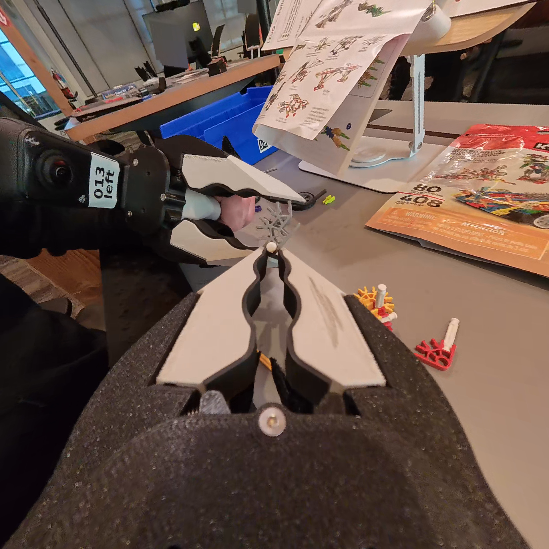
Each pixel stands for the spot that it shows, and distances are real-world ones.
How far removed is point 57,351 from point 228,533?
26.6 centimetres

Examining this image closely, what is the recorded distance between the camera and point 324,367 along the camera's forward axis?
6.8 cm

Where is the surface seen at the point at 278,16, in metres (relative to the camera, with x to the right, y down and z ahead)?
(0.006, -0.460, 0.410)

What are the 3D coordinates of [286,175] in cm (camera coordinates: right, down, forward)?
(2.4, -19.4, 45.3)

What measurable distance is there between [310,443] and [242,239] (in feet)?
1.00

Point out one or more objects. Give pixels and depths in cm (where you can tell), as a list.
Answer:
- white rod (452, 332): 18.5 cm
- black wheel (307, 197)
- stand (418, 106): 31.8 cm
- printed parts bag (469, 205): 27.3 cm
- grey connectors (274, 224): 15.7 cm

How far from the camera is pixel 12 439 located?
0.15 meters

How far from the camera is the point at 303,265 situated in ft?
0.38

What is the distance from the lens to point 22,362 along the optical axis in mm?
184

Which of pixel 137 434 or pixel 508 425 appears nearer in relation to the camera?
pixel 137 434

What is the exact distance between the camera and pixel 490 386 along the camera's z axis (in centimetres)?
16.1

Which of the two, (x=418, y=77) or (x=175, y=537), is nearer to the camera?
(x=175, y=537)

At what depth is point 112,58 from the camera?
4.75 meters

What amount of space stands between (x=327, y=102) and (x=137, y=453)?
30.2 centimetres

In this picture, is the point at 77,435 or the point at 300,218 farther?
the point at 300,218

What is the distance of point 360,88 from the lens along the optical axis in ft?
0.88

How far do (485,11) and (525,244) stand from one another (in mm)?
213

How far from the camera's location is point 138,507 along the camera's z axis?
0.130 ft
